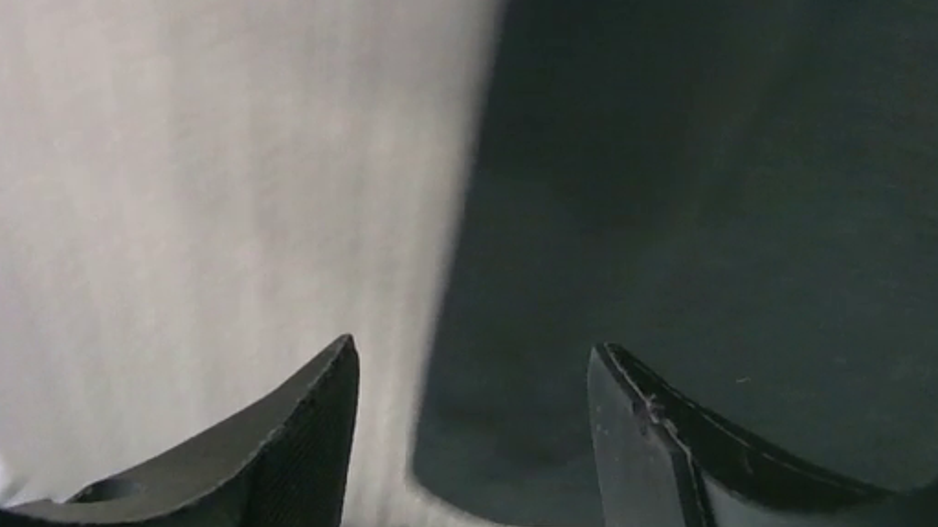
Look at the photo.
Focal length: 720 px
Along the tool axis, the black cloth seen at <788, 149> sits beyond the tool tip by 0.036 meters.
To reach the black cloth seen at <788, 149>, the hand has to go right.
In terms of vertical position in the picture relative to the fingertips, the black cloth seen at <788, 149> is further up.
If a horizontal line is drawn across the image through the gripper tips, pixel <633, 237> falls above it.
